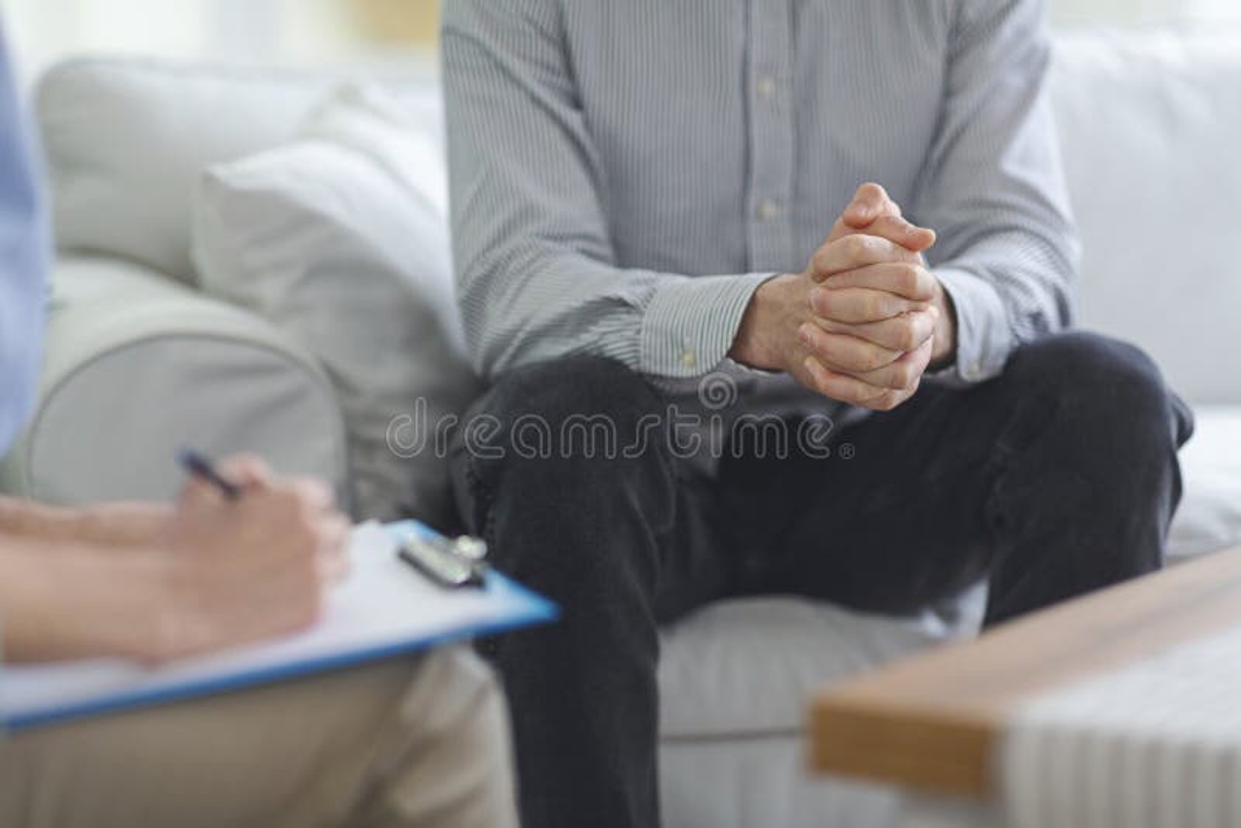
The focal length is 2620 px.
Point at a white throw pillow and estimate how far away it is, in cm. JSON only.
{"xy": [351, 281], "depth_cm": 242.0}
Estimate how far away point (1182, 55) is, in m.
3.01
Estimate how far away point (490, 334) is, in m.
2.31
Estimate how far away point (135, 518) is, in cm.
171.2
